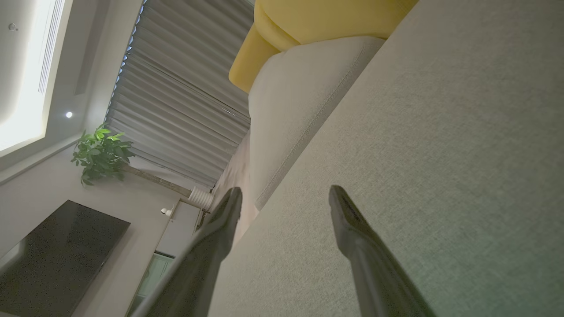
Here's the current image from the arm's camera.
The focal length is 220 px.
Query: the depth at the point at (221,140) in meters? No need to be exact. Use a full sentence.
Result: Seen from the camera, the point at (221,140) lies at a depth of 3.8 m.
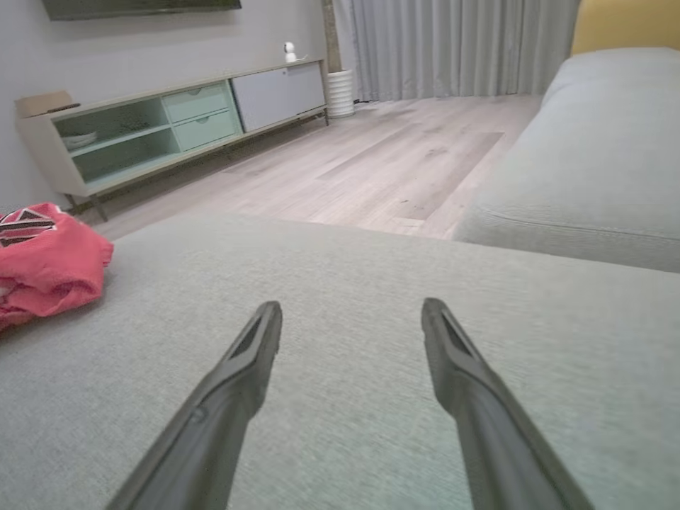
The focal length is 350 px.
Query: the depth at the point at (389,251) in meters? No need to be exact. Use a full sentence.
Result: Seen from the camera, the point at (389,251) lies at a depth of 0.3 m.
